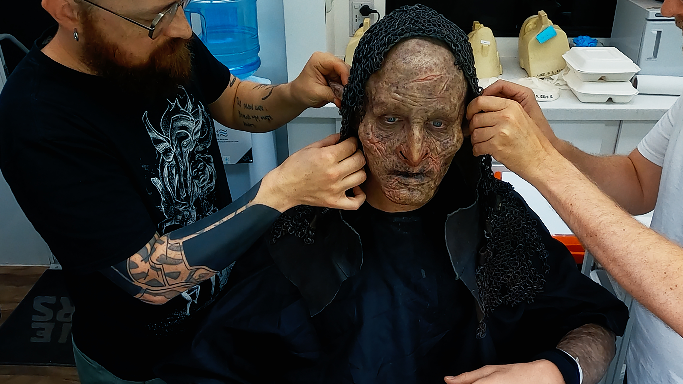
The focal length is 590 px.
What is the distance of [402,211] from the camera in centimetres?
124

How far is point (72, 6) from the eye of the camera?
1.04 metres

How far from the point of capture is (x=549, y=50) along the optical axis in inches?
111

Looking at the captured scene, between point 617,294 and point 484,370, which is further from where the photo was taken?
point 617,294

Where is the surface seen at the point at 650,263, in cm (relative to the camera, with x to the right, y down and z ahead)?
(47, 11, 89)

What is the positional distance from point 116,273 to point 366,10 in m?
2.30

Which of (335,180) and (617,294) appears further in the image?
(617,294)

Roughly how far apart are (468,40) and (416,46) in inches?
17.5

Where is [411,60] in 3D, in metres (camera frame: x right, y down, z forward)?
(0.12, -0.23, 1.03)

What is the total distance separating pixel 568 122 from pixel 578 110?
0.26 feet

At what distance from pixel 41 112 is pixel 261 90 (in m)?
0.58

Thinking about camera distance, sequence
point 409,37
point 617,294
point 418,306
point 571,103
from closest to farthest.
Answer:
point 409,37, point 418,306, point 617,294, point 571,103

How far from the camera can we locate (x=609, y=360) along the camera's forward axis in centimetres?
119

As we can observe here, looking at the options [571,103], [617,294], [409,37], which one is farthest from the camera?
[571,103]

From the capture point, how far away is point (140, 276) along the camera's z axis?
108 centimetres

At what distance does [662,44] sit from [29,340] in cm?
320

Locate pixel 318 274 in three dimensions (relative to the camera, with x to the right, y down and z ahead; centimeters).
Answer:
(-5, 17, 121)

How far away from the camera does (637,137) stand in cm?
264

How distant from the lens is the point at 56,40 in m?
1.13

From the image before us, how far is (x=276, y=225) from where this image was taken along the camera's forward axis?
123cm

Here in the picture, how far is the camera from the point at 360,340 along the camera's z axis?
1.21 meters

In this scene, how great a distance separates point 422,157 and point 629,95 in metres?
1.88

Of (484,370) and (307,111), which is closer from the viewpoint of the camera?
(484,370)
